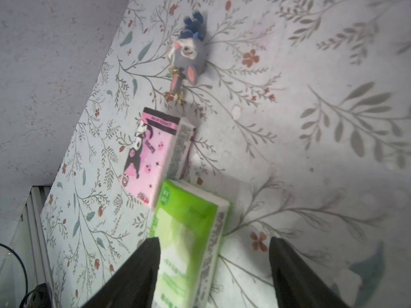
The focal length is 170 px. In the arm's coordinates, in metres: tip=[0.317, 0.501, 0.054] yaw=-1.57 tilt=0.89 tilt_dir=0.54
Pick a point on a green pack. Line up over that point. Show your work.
Green pack: pixel (189, 239)
Spot straight below the gripper: (238, 239)
Offset right in the picture ≈ -0.020 m
Offset up in the picture ≈ 0.002 m
Picture right, in the arm's axes = (cos(yaw), sin(yaw)) = (cos(-1.57), sin(-1.57)) = (0.001, -1.000)
Picture up, in the arm's axes = (-sin(yaw), cos(yaw)) = (1.000, 0.001)
Move = offset right × picture right + offset up × picture up = -0.020 × (0.001, -1.000) + 0.002 × (1.000, 0.001) = (0.002, 0.020) m
New position = tip + move = (0.317, 0.501) + (0.002, 0.020) = (0.319, 0.521) m
Length of the move = √(0.002² + 0.020²) = 0.02010 m
Lined up before the move (within 0.02 m)? 0.02010 ≥ 0.02, so no
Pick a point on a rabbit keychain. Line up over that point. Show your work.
Rabbit keychain: pixel (189, 53)
Spot straight below the gripper: (238, 239)
Offset right in the picture ≈ -0.025 m
Offset up in the picture ≈ 0.134 m
Picture right, in the arm's axes = (cos(yaw), sin(yaw)) = (cos(-1.57), sin(-1.57)) = (0.001, -1.000)
Picture up, in the arm's axes = (-sin(yaw), cos(yaw)) = (1.000, 0.001)
Move = offset right × picture right + offset up × picture up = -0.025 × (0.001, -1.000) + 0.134 × (1.000, 0.001) = (0.134, 0.025) m
New position = tip + move = (0.317, 0.501) + (0.134, 0.025) = (0.451, 0.526) m
Length of the move = √(0.134² + 0.025²) = 0.136 m
Lined up before the move (within 0.02 m)? 0.136 ≥ 0.02, so no
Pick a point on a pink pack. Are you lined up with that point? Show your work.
Pink pack: pixel (150, 157)
Spot straight below the gripper: (238, 239)
Offset right in the picture ≈ -0.063 m
Offset up in the picture ≈ 0.056 m
Picture right, in the arm's axes = (cos(yaw), sin(yaw)) = (cos(-1.57), sin(-1.57)) = (0.001, -1.000)
Picture up, in the arm's axes = (-sin(yaw), cos(yaw)) = (1.000, 0.001)
Move = offset right × picture right + offset up × picture up = -0.063 × (0.001, -1.000) + 0.056 × (1.000, 0.001) = (0.056, 0.063) m
New position = tip + move = (0.317, 0.501) + (0.056, 0.063) = (0.373, 0.564) m
Length of the move = √(0.056² + 0.063²) = 0.084 m
Lined up (within 0.02 m)? 0.084 ≥ 0.02, so no
